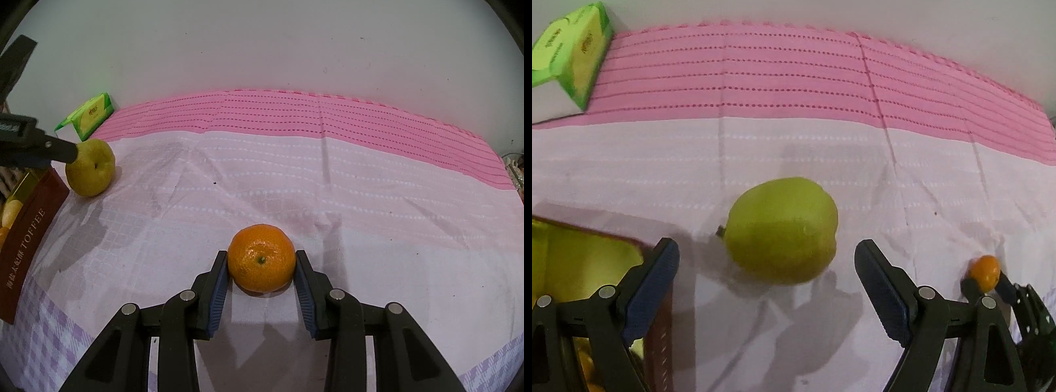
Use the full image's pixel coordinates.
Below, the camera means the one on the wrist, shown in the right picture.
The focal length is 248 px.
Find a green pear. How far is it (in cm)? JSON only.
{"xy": [783, 230], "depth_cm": 11.3}
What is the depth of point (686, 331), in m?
0.140
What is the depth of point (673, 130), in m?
0.199
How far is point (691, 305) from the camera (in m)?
0.148
